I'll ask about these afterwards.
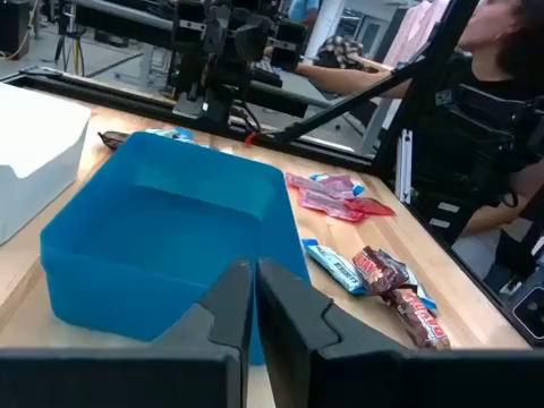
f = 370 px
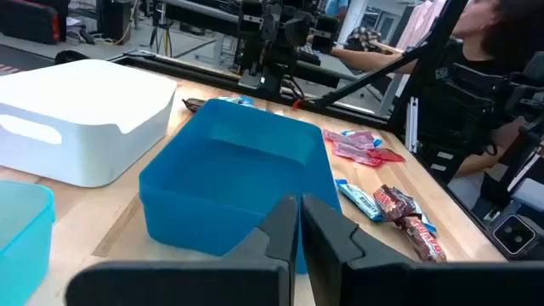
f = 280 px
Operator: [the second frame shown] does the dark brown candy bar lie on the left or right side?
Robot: right
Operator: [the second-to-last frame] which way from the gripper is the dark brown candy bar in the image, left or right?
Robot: right
